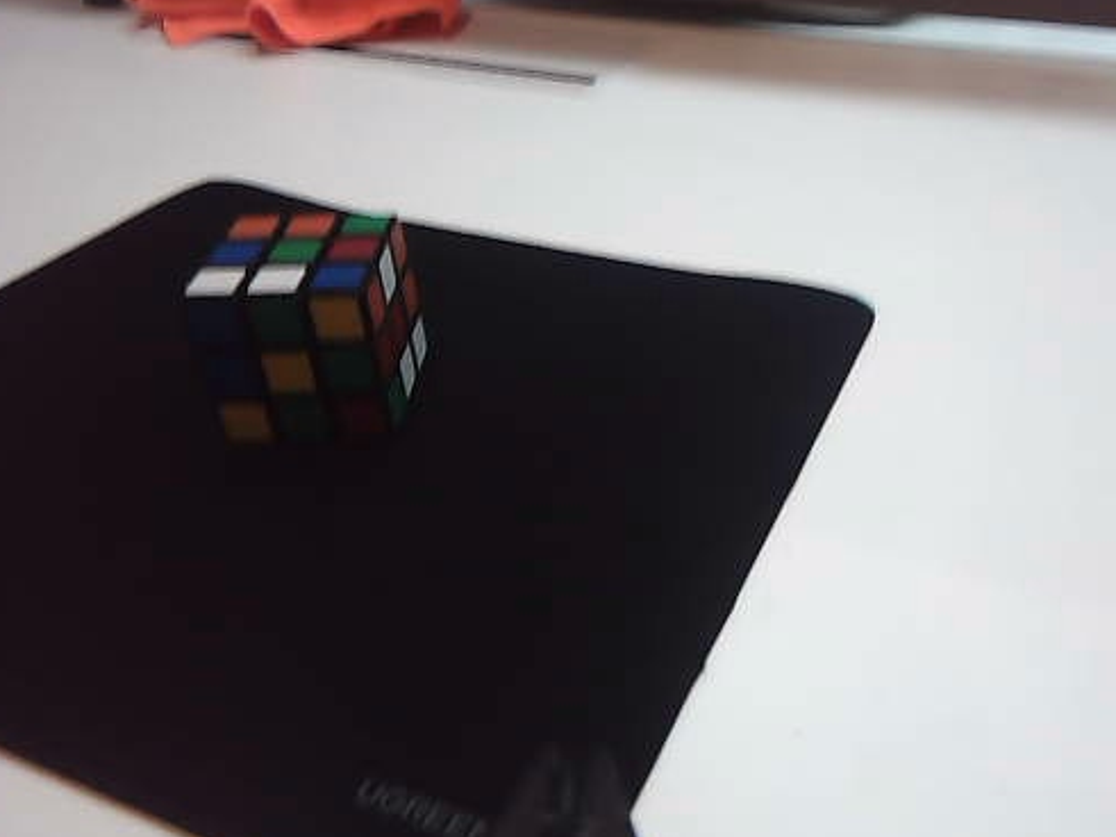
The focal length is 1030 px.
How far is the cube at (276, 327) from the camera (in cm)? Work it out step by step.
Actual size: about 7.8 cm
Opposite edges: (188, 331), (420, 321)
Size in pixels = sqrt((420 - 188)^2 + (331 - 321)^2) = 232 px
Depth = focal length * actual size / size in pixels = 1030 * 7.8 / 232 = 34.6 cm
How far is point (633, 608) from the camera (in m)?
0.29
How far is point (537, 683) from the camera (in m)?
0.27
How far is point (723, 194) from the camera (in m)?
0.52
